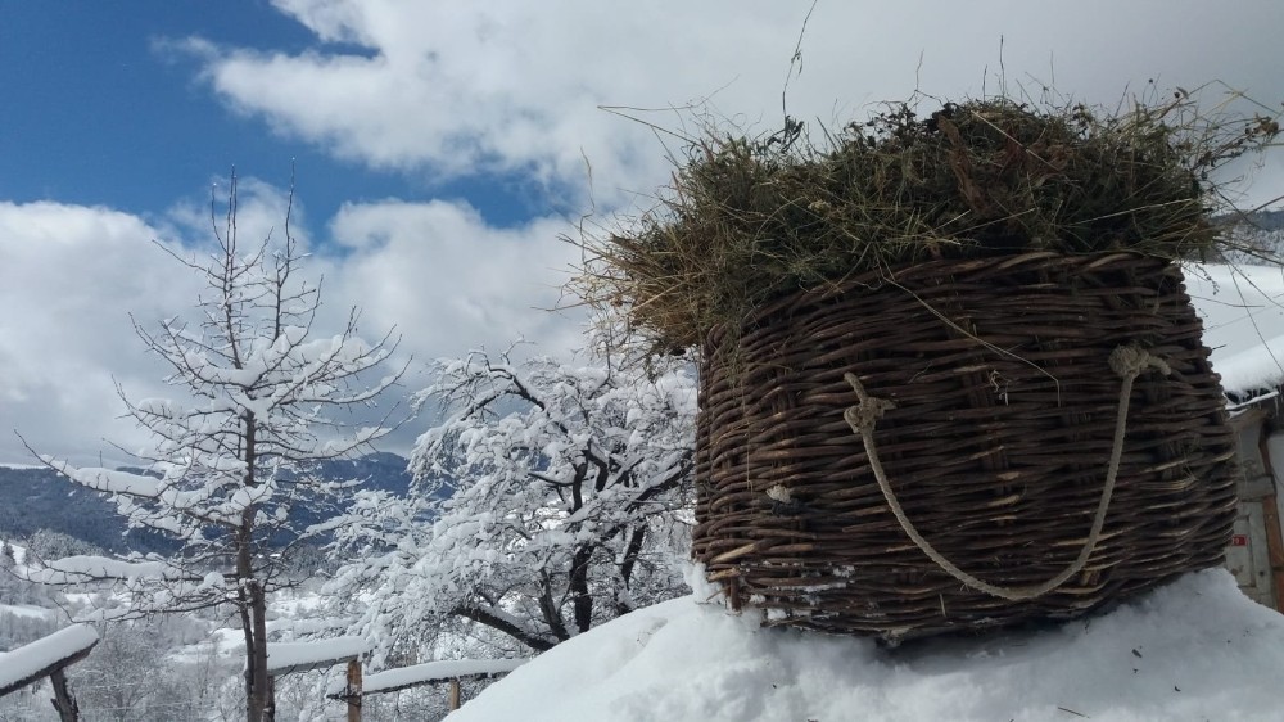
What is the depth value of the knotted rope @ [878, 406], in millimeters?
933 millimeters
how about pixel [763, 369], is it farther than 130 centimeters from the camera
No
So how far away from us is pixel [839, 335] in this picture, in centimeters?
96.8 centimeters
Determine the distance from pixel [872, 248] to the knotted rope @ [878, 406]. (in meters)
0.165 meters
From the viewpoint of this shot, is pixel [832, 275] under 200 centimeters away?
Yes
